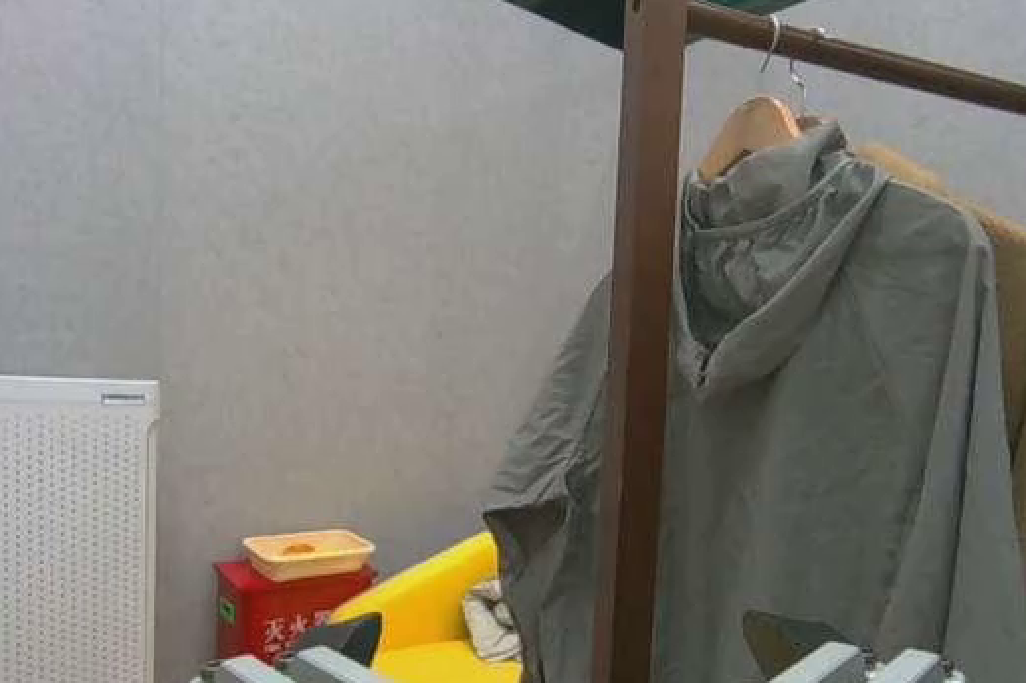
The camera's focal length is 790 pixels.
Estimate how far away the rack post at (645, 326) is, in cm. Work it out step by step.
Physical size: about 4.4 cm
Opposite edges: (610, 325), (667, 327)
Size in pixels = sqrt((667 - 610)^2 + (327 - 325)^2) = 57 px
Depth = focal length * physical size / size in pixels = 790 * 4.4 / 57 = 61.0 cm
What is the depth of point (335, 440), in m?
2.096
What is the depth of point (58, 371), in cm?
169.8
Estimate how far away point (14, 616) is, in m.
1.333
